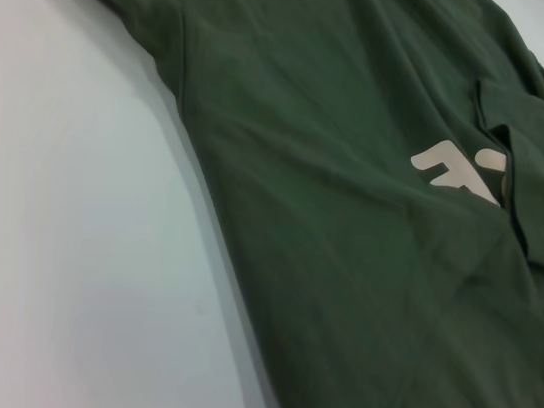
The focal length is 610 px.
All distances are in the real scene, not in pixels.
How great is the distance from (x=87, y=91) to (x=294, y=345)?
14.5cm

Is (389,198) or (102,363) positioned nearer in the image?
(102,363)

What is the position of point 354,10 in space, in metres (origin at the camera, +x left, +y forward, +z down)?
(-0.063, 0.468, -0.147)

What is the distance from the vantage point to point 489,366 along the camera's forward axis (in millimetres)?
290

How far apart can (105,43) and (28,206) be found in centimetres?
11.1

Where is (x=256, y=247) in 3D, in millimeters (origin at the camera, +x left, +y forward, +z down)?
(7, 260, 19)

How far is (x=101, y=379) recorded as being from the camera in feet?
0.65

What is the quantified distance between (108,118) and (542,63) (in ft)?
1.66

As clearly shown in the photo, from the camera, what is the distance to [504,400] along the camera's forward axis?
28.2 cm

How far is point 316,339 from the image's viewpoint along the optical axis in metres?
0.24

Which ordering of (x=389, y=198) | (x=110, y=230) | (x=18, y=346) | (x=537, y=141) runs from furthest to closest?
1. (x=537, y=141)
2. (x=389, y=198)
3. (x=110, y=230)
4. (x=18, y=346)

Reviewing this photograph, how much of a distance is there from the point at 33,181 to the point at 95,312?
2.29 inches

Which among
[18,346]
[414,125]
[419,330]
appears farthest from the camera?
[414,125]

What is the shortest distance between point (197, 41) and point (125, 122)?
0.07m

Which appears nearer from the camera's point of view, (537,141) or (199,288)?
(199,288)

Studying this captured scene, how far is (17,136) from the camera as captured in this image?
241 millimetres

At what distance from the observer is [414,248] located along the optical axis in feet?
1.01

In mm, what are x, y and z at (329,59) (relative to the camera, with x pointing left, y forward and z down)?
(-37, 400, -94)

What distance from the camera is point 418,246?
31.1 centimetres

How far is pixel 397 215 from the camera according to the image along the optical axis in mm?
317

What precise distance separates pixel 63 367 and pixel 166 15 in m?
0.20

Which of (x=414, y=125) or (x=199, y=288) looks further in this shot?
(x=414, y=125)

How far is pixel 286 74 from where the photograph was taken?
35.8 centimetres
